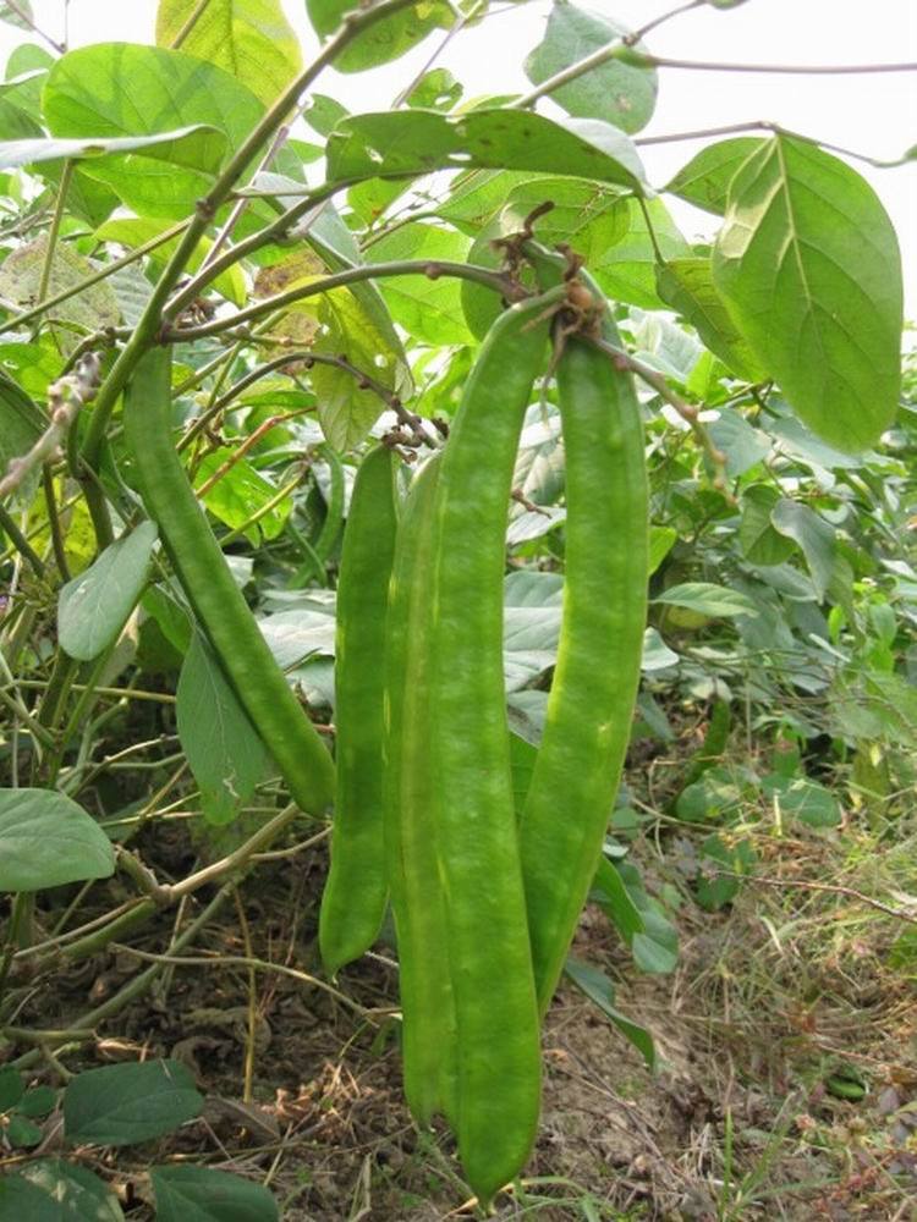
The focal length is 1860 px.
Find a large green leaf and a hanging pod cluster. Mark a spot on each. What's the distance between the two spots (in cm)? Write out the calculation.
Large green leaf: pixel (816, 287), depth ≈ 65.1 cm
Hanging pod cluster: pixel (448, 715), depth ≈ 59.9 cm
Gap in the image plane ≈ 19.5 cm
Depth gap = 65.1 - 59.9 = 5.2 cm
Total distance = √(gap in the image plane² + depth gap²) = √(19.5² + 5.2²) = 20.2 cm
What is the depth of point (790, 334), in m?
0.66
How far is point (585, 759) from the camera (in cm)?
60.1
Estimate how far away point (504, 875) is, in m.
0.59
